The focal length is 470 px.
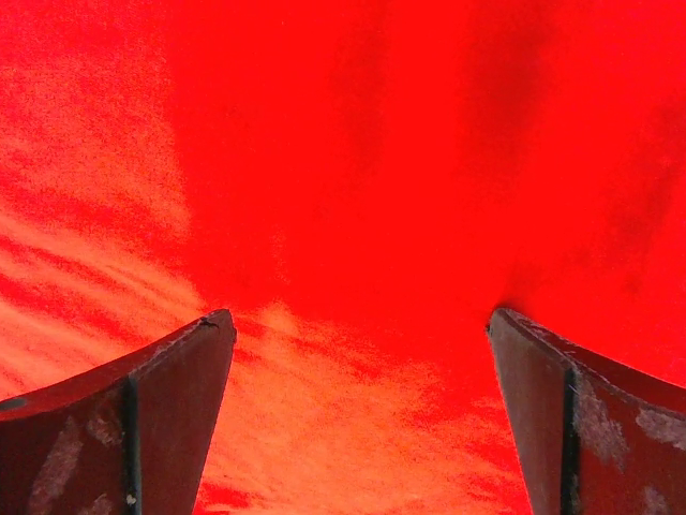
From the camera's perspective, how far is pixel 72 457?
0.07m

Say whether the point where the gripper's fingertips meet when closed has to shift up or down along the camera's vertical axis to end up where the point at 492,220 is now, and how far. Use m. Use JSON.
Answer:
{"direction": "up", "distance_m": 0.031}

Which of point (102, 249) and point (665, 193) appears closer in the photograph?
point (665, 193)

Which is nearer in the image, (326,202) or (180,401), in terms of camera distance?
(180,401)

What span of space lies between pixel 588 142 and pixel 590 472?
0.08 m

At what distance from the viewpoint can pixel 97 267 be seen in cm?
16.8

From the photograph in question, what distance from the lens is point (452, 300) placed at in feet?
0.47

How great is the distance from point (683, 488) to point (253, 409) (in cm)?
15.1

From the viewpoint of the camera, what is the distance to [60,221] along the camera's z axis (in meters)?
0.16

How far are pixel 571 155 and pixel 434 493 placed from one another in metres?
0.14

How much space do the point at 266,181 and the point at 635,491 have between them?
115 millimetres

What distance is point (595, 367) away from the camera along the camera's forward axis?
91 millimetres

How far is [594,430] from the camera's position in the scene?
80 mm

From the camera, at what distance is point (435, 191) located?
0.428 feet

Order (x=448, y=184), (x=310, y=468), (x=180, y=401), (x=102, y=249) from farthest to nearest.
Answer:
(x=310, y=468) > (x=102, y=249) > (x=448, y=184) > (x=180, y=401)

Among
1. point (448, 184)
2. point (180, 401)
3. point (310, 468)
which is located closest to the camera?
point (180, 401)

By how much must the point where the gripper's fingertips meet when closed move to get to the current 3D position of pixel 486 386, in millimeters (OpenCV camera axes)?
(43, 24, 6)

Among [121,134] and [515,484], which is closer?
[121,134]

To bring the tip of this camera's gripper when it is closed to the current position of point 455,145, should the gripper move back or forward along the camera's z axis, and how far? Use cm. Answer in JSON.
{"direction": "back", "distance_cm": 2.5}

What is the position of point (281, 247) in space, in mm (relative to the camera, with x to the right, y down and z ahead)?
(-19, -3, 149)

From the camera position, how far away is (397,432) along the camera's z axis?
6.78 inches

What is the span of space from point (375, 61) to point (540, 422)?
98 millimetres

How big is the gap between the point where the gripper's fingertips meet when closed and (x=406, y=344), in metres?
0.02

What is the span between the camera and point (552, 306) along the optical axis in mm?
138

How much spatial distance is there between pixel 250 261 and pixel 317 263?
2.3cm

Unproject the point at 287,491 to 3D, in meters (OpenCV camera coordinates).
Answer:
(-0.024, 0.102, 0.202)

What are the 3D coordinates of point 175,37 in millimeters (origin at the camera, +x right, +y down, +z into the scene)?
(-46, -60, 128)
